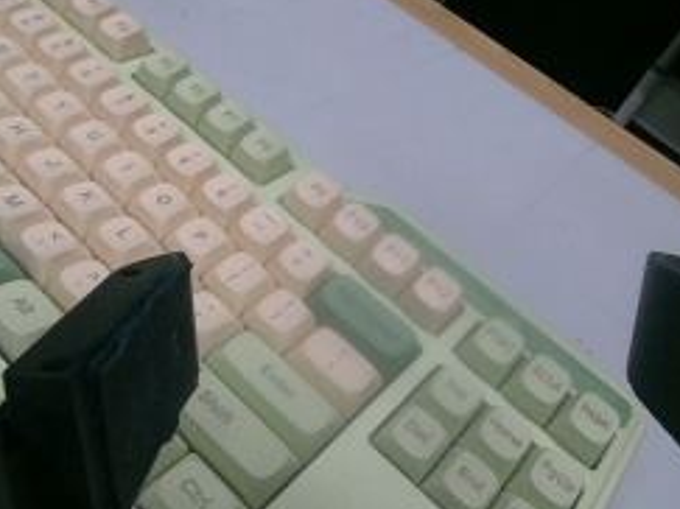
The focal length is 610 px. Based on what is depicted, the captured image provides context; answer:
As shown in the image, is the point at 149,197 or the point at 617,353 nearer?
the point at 149,197

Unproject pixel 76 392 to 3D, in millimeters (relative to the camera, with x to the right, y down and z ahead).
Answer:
(-28, 15, 66)

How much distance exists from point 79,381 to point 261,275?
0.128 m

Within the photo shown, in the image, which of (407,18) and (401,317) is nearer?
(401,317)

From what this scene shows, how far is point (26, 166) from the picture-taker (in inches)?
7.90

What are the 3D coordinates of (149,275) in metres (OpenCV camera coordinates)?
(-0.028, 0.003, 0.090)

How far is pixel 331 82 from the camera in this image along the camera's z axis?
0.354 meters

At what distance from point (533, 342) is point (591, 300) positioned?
3.76 inches

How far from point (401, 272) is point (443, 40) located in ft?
0.949

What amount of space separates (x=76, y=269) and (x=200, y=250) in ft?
0.120

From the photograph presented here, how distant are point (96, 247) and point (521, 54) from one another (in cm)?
179.2

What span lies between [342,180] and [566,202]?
0.450ft

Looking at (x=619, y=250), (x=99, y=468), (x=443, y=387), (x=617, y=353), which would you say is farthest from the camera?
(x=619, y=250)

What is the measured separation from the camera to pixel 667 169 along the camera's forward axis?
441 mm

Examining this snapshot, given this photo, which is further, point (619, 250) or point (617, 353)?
point (619, 250)

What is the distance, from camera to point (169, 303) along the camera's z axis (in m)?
0.089

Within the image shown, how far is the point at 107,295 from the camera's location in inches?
3.32

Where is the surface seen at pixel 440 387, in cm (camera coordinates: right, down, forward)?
(3.1, 4.0, 18.2)

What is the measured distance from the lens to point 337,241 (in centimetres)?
21.4

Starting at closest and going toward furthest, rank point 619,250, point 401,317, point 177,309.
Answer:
point 177,309 < point 401,317 < point 619,250

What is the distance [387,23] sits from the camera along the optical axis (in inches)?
17.00

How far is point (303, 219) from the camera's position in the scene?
22.0 cm

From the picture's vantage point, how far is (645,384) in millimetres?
96
